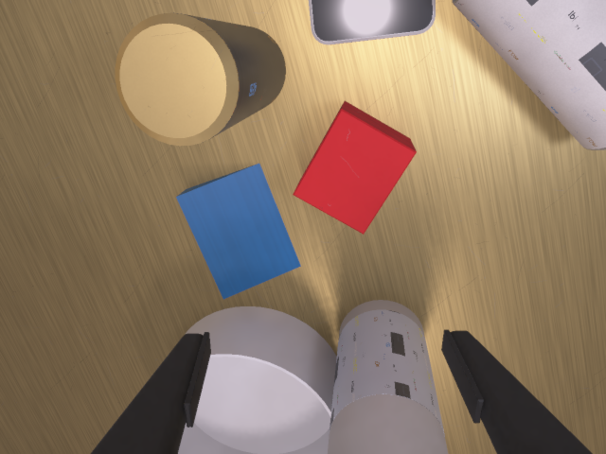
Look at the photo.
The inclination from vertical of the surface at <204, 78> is 90°.
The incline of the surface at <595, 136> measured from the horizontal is 60°.
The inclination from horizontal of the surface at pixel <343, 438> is 63°.
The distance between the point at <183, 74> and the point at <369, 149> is 12.4 centimetres.
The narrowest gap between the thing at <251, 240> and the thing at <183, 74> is 3.7 centimetres.
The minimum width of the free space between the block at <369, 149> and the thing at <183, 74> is 3.9 centimetres.
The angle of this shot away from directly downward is 21°.
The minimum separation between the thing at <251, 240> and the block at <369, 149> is 2.5 centimetres.
